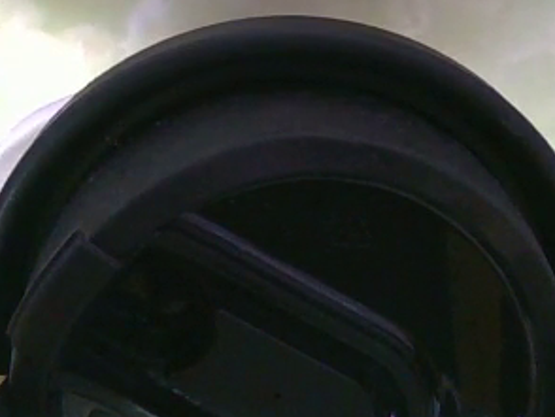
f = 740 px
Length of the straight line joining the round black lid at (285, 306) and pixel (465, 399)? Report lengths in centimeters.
about 2.6 cm

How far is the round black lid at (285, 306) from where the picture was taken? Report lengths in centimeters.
about 8.7 cm

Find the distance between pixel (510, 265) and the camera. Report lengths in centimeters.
about 8.7 cm

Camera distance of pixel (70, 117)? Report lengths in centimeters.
about 9.2 cm

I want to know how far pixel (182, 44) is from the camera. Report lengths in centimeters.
about 8.9 cm

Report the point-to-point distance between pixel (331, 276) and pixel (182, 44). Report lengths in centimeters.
about 3.3 cm

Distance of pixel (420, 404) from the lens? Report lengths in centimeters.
about 9.3 cm

